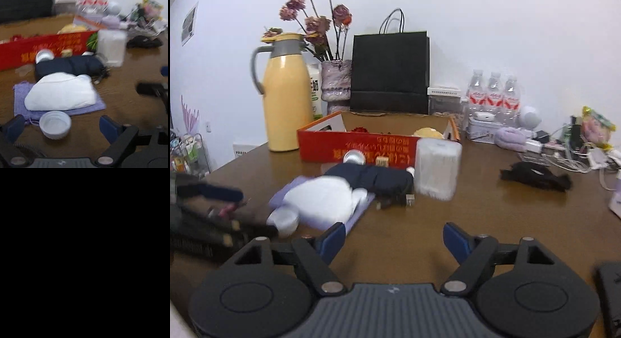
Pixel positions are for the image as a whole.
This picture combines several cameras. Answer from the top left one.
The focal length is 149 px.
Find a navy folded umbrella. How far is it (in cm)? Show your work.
Location: (68, 65)
Opposite edges: (34, 70), (103, 65)
Size in the image = √((103 - 34)² + (70 - 65)²) = 69 px
Actual size ≈ 14.2 cm
Depth = focal length × actual size / size in the image = 149 × 14.2 / 69 = 30.7 cm
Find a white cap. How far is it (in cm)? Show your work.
Location: (55, 124)
Opposite edges: (39, 125), (71, 125)
Size in the image = 71 - 39 = 32 px
Actual size ≈ 4.2 cm
Depth = focal length × actual size / size in the image = 149 × 4.2 / 32 = 19.6 cm
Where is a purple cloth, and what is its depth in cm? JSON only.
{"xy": [22, 97], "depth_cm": 23.6}
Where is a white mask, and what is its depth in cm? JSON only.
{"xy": [62, 93], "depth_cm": 23.5}
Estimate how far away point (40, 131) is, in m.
0.199
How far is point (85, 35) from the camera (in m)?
0.361
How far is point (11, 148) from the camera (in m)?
0.069
